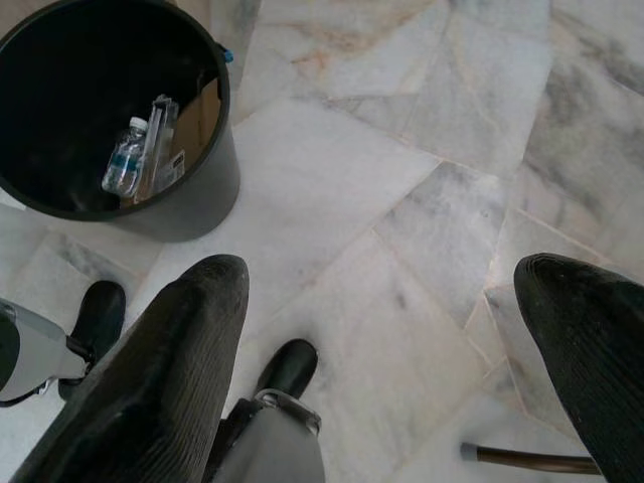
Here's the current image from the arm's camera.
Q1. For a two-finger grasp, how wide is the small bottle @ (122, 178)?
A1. 48 mm

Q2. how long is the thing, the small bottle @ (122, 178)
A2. 129 mm

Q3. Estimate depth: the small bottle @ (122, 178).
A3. 659 mm

